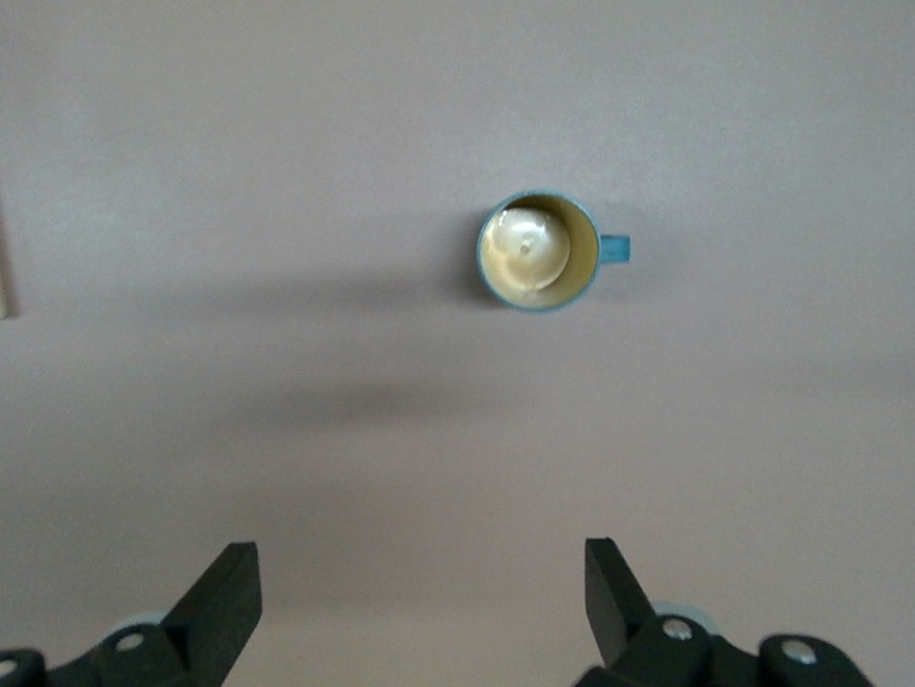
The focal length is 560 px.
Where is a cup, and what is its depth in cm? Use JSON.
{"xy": [541, 246], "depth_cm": 46.2}
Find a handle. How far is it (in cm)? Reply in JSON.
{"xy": [615, 246], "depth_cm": 42.7}
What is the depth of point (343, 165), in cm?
45.4
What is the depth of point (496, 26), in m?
0.429
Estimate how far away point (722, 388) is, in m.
0.480
